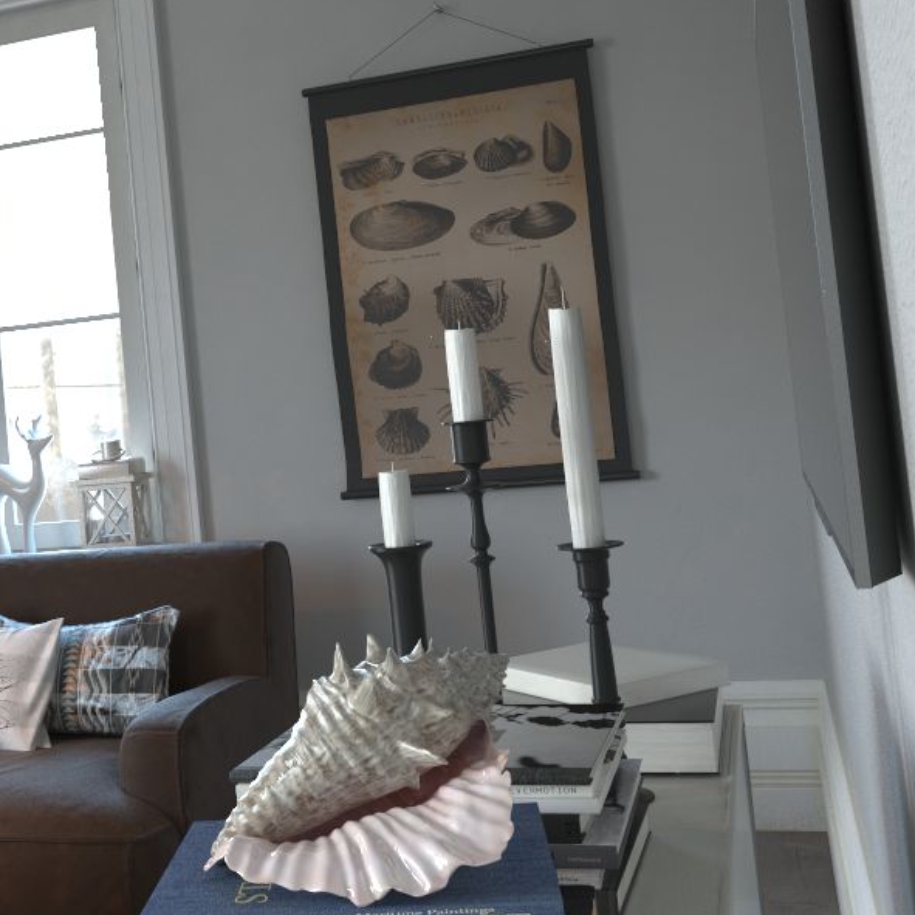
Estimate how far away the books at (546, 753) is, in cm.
106.9
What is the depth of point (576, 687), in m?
1.417
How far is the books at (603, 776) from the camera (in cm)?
105.9
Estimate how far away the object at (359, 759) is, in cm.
85.1
